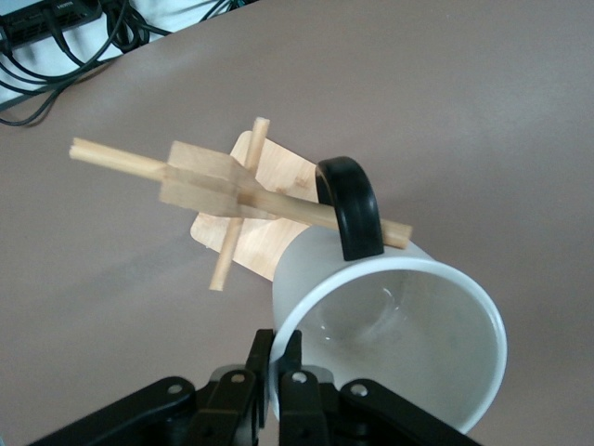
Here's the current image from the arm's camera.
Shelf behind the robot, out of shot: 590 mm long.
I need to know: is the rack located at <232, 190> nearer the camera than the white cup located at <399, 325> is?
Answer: Yes
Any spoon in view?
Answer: No, no spoon.
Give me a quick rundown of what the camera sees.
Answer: A white mug with a black handle is hanging on a peg of a wooden stand, with its open end tipped toward the camera. Black gripper jaws are at the mug's rim, and the surface below is plain brownish grey. Some black cables are bunched in the top left corner.
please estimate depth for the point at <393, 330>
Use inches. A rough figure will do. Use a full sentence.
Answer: The point at <393, 330> is at a depth of 8 inches.
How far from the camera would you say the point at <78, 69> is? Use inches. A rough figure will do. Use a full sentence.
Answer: Seen from the camera, the point at <78, 69> lies at a depth of 19 inches.
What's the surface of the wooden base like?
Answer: It's pale wood with faint grain and a small darker mark near one edge.
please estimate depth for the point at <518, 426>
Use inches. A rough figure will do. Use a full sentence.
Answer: From where the picture was taken, the point at <518, 426> is about 19 inches away.
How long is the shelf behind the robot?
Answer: The shelf is 590 mm long.
